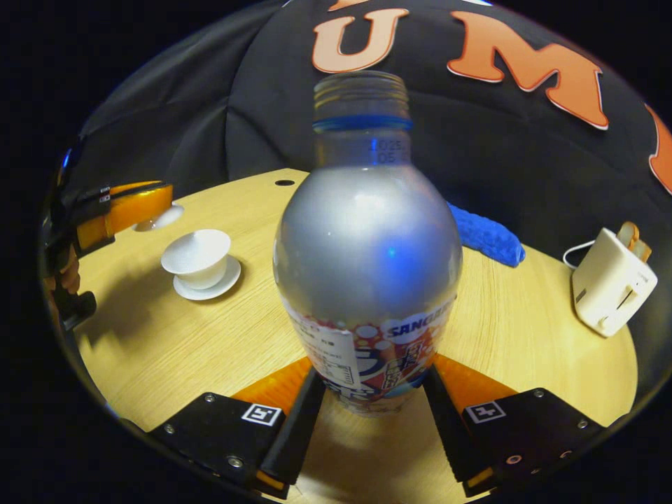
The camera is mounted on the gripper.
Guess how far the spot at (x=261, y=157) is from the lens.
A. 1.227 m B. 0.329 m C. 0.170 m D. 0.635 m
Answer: D. 0.635 m
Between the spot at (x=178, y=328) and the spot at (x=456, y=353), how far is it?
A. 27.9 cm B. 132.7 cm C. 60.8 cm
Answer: A. 27.9 cm
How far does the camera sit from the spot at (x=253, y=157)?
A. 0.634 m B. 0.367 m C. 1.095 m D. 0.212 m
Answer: A. 0.634 m
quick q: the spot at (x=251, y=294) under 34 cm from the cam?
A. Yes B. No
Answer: A. Yes
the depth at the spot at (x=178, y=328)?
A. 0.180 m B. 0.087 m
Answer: A. 0.180 m
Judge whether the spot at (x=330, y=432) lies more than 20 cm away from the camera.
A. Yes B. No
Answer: B. No
